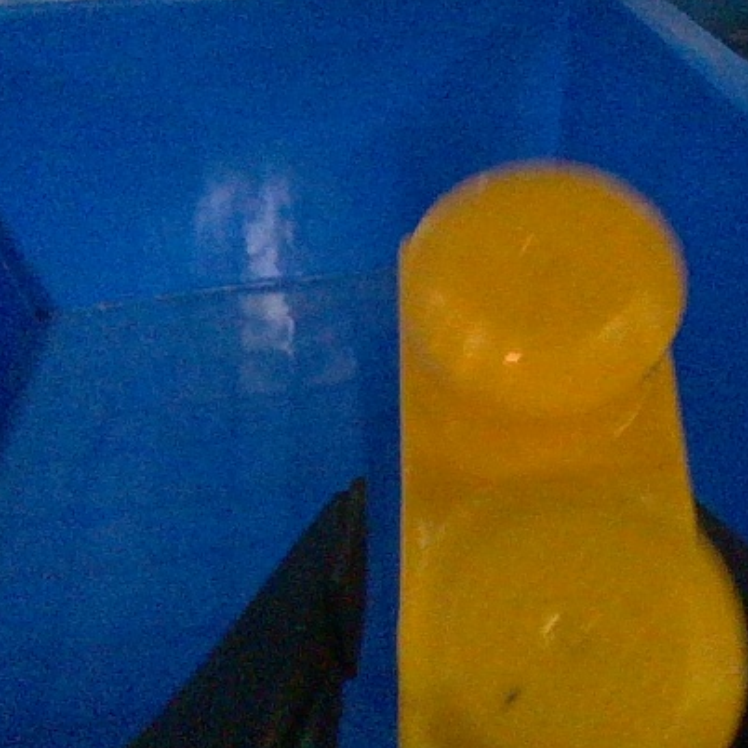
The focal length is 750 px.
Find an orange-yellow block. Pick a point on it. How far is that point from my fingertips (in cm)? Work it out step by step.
Where the fingertips would meet: at (501, 521), depth ≈ 10.0 cm
Orange-yellow block: at (542, 503), depth ≈ 7.3 cm
Forward = object depth - fingertip depth = 7.3 - 10.0 = -2.7 cm
Right of the fingertips ≈ 0.2 cm
Down from the fingertips ≈ -0.8 cm
Straight-line distance = sqrt(forward^2 + right^2 + down^2) = sqrt((-2.7)^2 + 0.2^2 + (-0.8)^2) = 2.8 cm
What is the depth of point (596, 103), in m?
0.335
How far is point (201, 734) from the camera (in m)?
0.061
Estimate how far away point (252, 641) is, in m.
0.070
